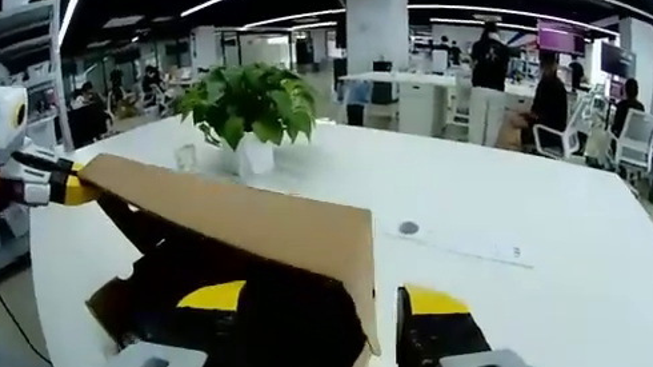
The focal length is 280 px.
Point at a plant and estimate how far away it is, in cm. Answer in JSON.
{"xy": [264, 100], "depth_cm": 64.1}
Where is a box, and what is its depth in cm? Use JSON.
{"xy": [205, 231], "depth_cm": 14.2}
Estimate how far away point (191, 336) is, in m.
0.060
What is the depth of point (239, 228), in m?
0.143
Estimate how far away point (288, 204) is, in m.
0.155
